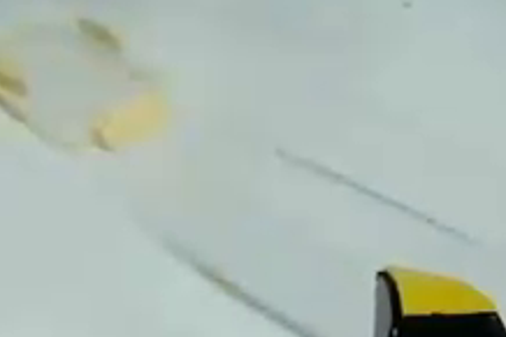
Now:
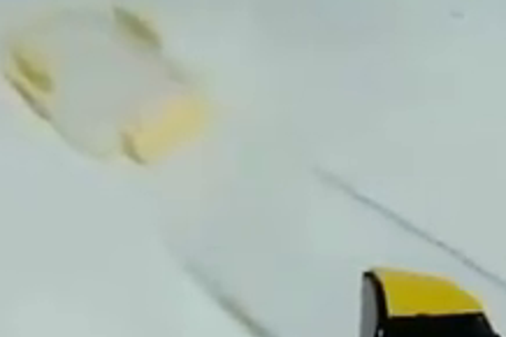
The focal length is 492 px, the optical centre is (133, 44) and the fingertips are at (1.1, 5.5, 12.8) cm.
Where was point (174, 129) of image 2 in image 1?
[142, 122]
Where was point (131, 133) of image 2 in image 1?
[100, 128]
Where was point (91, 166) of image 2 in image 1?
[66, 161]
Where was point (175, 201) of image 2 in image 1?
[146, 183]
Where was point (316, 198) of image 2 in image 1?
[281, 176]
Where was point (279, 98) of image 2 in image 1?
[239, 89]
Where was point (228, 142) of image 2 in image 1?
[192, 130]
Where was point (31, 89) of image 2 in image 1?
[6, 95]
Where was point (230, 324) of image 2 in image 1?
[210, 289]
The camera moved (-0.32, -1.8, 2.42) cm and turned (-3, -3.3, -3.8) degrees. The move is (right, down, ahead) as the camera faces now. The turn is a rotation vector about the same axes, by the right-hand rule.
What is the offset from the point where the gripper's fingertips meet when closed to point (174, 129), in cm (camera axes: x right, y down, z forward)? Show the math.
Same point in image 1: (142, 122)
Lens distortion: small
Corrected for the turn = (142, 122) rotated by (3, 3.3, 3.8) degrees = (166, 97)
Disparity in y = 97 - 129 = -32 px
Pixels from centre = 97 - 44 = 53 px
Depth = (focal length · move down - pixels from centre · move ahead) / disparity = (492 · (-1.8) - 53 · 2.42) / (-32) = (-885.6 - 128.26) / (-32) = -1013.86 / (-32) = 31.7 cm
Right of the camera = (x - centre x) · depth / focal length = (174 - 133) · 31.7 / 492 = 2.6 cm
Down from the camera = (y - centre y) · depth / focal length = (129 - 44) · 31.7 / 492 = 5.5 cm
Offset = (right, down, depth) - fingertips = (2.6, 5.5, 31.7) - (1.1, 5.5, 12.8) = (1.5, 0.0, 18.9) cm
Is that point where the fingertips would close? no
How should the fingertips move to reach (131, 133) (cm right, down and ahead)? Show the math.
Same point in image 1: (100, 128)
Lens distortion: small
Corrected for the turn = (100, 128) rotated by (3, 3.3, 3.8) degrees = (124, 100)
Disparity in y = 100 - 133 = -33 px
Pixels from centre = 100 - 44 = 56 px
Depth = (focal length · move down - pixels from centre · move ahead) / disparity = (492 · (-1.8) - 56 · 2.42) / (-33) = (-885.6 - 135.52) / (-33) = -1021.12 / (-33) = 30.9 cm
Right of the camera = (x - centre x) · depth / focal length = (131 - 133) · 30.9 / 492 = -0.1 cm
Down from the camera = (y - centre y) · depth / focal length = (133 - 44) · 30.9 / 492 = 5.6 cm
Offset = (right, down, depth) - fingertips = (-0.1, 5.6, 30.9) - (1.1, 5.5, 12.8) = (-1.2, 0.1, 18.1) cm
Is that point where the fingertips would close? no
